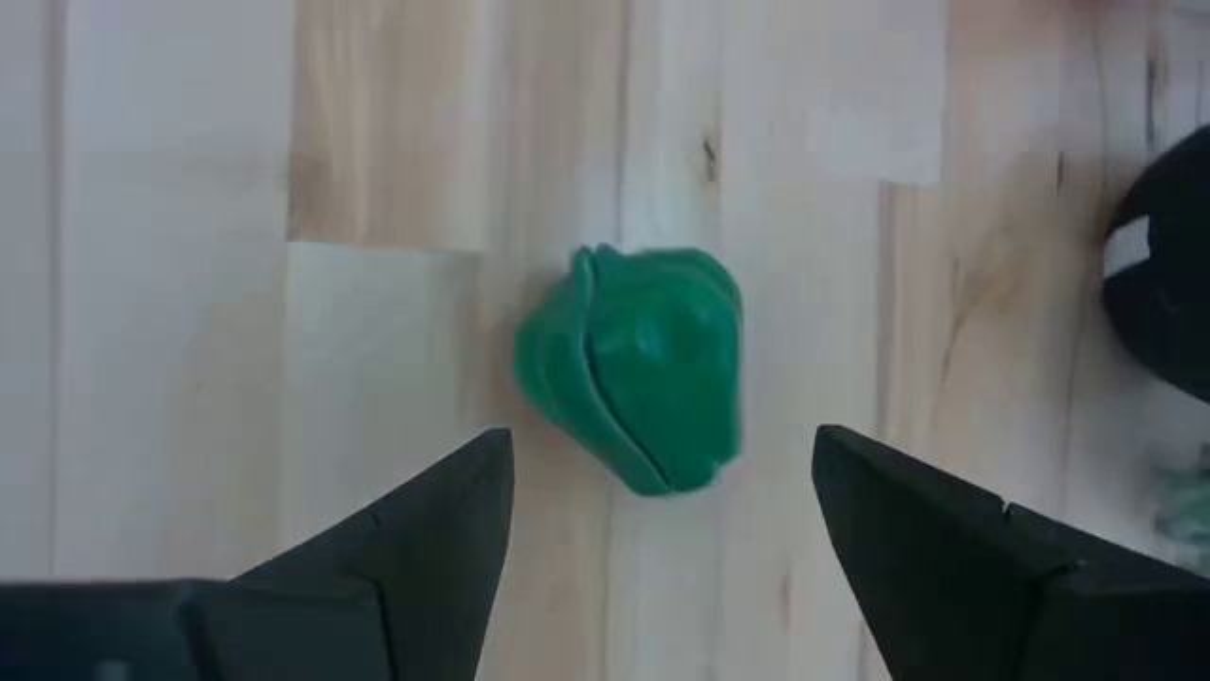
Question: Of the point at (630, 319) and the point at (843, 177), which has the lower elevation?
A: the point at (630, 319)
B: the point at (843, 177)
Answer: B

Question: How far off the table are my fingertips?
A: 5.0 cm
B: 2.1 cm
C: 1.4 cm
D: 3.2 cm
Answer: A

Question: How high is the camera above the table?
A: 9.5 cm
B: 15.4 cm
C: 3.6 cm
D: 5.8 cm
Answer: B

